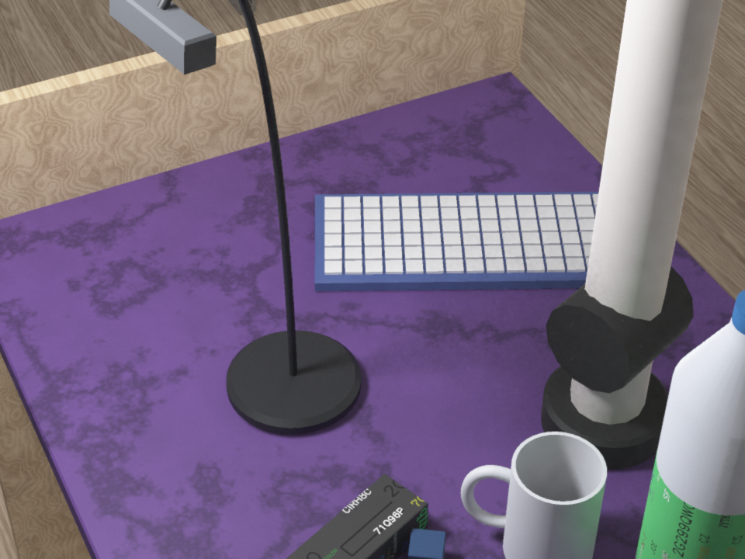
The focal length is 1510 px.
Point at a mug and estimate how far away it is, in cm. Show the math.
Pixel: (550, 478)
Opposite edges: (461, 495), (603, 495)
Apparent span = 603 - 461 = 142 px
Physical span ≈ 11.3 cm
Depth = focal length * physical span / apparent span = 1510 * 11.3 / 142 = 120.2 cm
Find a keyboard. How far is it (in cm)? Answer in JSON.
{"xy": [453, 241], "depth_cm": 144.1}
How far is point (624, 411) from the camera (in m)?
1.236
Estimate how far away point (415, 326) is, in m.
1.378
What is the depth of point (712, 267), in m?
2.539
